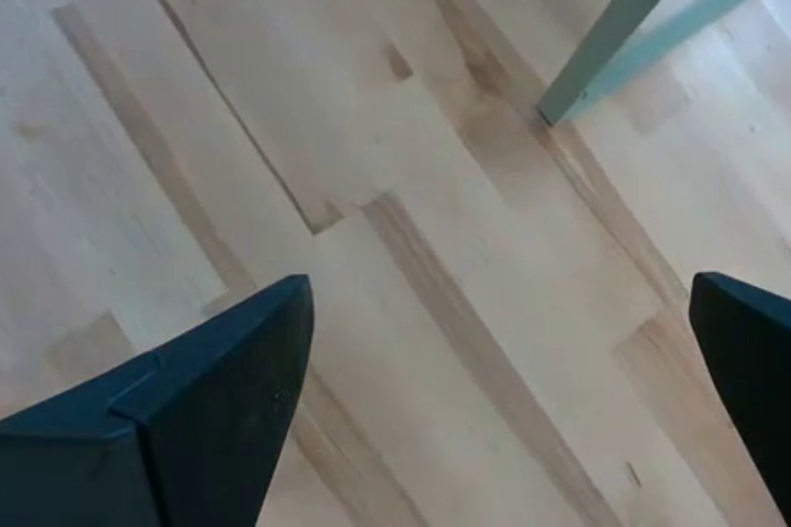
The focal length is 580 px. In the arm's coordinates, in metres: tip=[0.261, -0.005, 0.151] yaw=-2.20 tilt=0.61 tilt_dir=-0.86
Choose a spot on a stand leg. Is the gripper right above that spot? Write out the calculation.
Stand leg: at (642, 0)
Spot straight below the gripper: (428, 329)
Offset right in the picture ~ 0.064 m
Offset up in the picture ~ 0.114 m
Picture right, in the arm's axes = (cos(yaw), sin(yaw)) = (cos(-2.20), sin(-2.20)) = (-0.589, -0.808)
Picture up, in the arm's axes = (-sin(yaw), cos(yaw)) = (0.808, -0.589)
Move = offset right * picture right + offset up * picture up = 0.064 * (-0.589, -0.808) + 0.114 * (0.808, -0.589) = (0.054, -0.119) m
Goal = tip + move = (0.261, -0.005) + (0.054, -0.119) = (0.315, -0.124) m
Distance to move = sqrt(0.054**2 + (-0.119)**2) = 0.131 m
Lined up (within 0.02 m)? 0.131 >= 0.02, so no
